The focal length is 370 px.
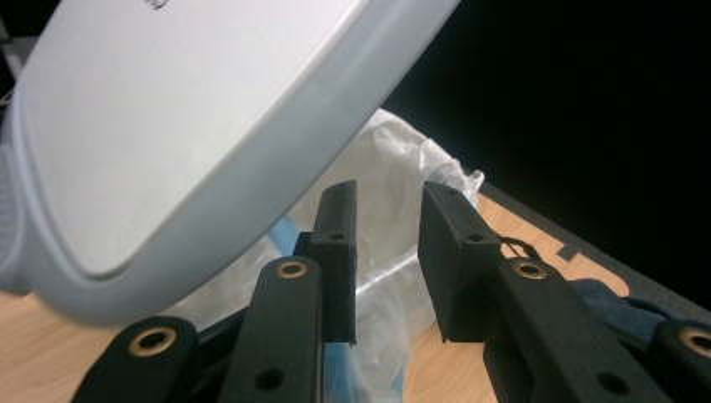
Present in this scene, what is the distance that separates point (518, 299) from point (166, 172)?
0.264ft

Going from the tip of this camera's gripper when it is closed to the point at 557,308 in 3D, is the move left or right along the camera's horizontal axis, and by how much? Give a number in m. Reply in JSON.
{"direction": "right", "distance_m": 0.024}

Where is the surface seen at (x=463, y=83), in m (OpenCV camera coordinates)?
(0.370, -0.406, 1.244)

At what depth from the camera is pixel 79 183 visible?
0.11 m

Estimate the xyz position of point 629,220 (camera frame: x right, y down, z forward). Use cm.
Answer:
(81.9, 5.6, 107.8)

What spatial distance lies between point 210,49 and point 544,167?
1269 millimetres

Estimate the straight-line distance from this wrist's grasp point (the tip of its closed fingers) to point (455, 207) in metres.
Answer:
0.03

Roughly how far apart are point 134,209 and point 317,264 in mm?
50

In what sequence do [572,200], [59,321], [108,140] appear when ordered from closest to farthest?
[108,140] < [59,321] < [572,200]

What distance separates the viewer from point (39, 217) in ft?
0.36

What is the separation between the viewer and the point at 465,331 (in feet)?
0.26

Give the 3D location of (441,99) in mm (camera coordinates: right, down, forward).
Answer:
(314, -371, 1324)

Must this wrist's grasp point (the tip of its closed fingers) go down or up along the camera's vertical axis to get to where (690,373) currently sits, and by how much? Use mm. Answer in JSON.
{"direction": "down", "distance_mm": 17}

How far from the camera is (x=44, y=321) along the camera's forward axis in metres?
0.35

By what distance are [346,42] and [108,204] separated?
0.243 ft

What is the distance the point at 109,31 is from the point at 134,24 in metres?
0.02

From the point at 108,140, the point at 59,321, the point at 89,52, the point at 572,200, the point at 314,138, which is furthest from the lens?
the point at 572,200

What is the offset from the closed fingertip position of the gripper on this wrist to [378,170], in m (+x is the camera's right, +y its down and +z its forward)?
(0.007, -0.031, 0.156)

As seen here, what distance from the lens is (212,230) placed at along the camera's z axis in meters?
0.08

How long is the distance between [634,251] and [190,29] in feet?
4.46

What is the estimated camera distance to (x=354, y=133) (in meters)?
0.08

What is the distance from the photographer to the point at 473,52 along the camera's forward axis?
118.1 centimetres

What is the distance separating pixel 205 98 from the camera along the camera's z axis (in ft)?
0.29

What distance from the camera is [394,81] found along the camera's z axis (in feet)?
0.26

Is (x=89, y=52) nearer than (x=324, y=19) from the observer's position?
No
